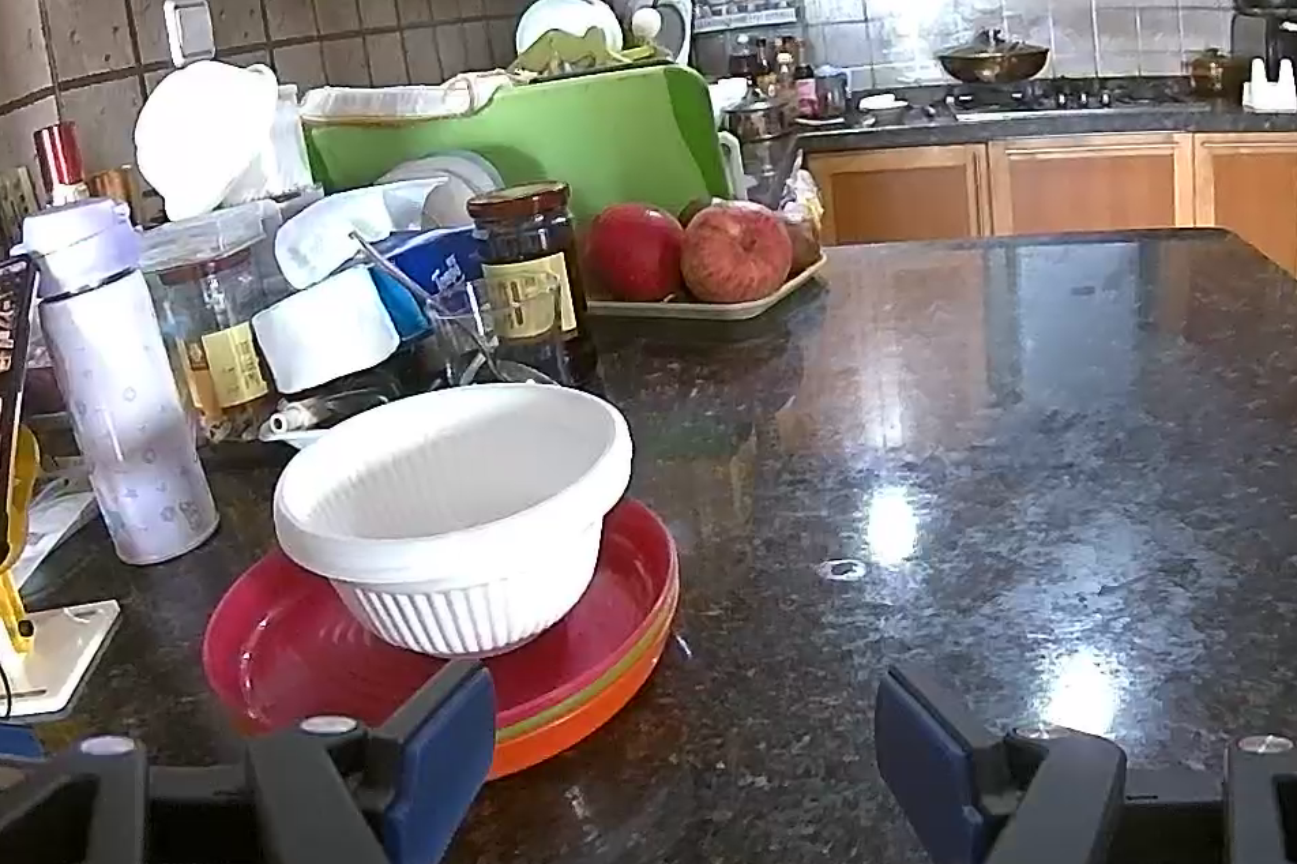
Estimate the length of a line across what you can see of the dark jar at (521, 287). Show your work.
Real span ≈ 6.0 cm
Edges: (486, 294), (580, 278)
Apparent span = √((580 − 486)² + (294 − 278)²) = 95 px
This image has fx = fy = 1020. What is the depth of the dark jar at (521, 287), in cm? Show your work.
Distance = focal length × real span / apparent span = 1020 × 6.0 / 95 = 64.4 cm
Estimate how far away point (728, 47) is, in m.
3.020
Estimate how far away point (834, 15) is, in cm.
306.5
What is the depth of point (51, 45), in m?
0.884
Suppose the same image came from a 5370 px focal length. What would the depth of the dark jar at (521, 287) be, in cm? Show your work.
Distance = focal length × real span / apparent span = 5370 × 6.0 / 95 = 339.2 cm
